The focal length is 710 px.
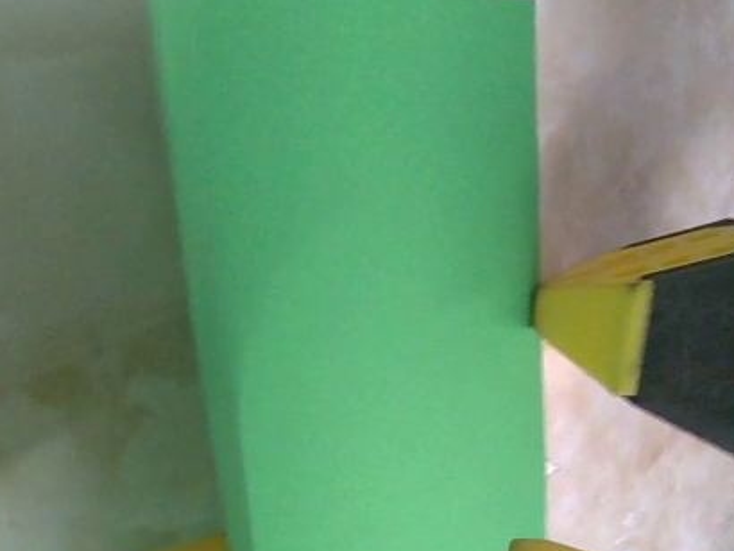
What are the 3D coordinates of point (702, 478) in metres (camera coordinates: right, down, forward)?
(0.173, 0.105, 0.354)

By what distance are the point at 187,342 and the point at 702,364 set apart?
131 mm

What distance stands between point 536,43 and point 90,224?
14.1 centimetres

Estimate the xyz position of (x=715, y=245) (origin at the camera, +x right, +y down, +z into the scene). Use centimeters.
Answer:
(9.6, -0.8, 19.3)

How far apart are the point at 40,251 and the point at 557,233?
0.521ft

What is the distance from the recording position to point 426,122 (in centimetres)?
17.2

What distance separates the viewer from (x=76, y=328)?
11.4 cm

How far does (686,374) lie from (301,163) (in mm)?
115

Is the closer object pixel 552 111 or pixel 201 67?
pixel 201 67

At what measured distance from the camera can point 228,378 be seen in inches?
5.37

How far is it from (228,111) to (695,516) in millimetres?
331

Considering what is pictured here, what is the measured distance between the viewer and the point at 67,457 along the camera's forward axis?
11.5 cm

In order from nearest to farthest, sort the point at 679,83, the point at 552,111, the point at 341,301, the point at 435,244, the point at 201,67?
the point at 201,67, the point at 341,301, the point at 435,244, the point at 552,111, the point at 679,83

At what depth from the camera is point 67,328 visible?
11.3cm

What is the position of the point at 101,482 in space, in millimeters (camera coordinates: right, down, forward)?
(-46, 36, 119)

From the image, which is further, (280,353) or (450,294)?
(450,294)

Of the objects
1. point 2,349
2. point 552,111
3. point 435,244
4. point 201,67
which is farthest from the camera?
point 552,111

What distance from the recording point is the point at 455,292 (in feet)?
0.612

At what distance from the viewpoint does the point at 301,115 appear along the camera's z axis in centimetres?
14.4

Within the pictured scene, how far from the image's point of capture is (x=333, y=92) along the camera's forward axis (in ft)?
0.491

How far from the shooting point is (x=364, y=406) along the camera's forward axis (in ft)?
0.540

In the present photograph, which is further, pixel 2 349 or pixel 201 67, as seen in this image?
pixel 201 67

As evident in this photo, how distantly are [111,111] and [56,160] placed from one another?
0.041 feet
